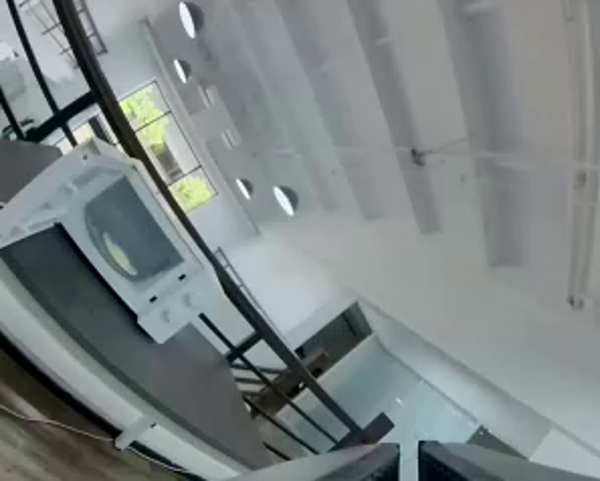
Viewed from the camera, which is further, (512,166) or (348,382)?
(348,382)

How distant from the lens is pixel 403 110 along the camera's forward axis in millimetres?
3696

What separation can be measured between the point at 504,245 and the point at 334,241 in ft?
10.676

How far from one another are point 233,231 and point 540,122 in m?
6.498

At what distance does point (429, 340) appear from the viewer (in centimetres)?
308.8

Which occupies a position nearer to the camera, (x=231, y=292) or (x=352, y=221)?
(x=231, y=292)

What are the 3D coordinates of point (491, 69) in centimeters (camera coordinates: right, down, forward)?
(159.1, -165.3, 229.3)

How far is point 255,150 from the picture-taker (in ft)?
23.131

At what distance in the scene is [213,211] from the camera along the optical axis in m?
7.160

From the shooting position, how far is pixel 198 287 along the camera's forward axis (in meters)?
0.943

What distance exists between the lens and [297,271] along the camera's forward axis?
5993mm

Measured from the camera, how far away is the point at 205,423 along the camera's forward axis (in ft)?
2.659

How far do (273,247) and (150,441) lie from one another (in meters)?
5.510

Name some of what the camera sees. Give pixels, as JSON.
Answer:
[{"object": "microwave", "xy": [100, 237]}]

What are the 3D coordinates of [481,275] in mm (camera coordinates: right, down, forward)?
(2268, 405, 3377)

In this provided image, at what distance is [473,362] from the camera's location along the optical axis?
2.557 meters

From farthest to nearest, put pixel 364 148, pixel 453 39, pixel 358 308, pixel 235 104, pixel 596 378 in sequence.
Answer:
pixel 235 104 > pixel 358 308 > pixel 364 148 > pixel 453 39 > pixel 596 378

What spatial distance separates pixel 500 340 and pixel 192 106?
707.5 centimetres
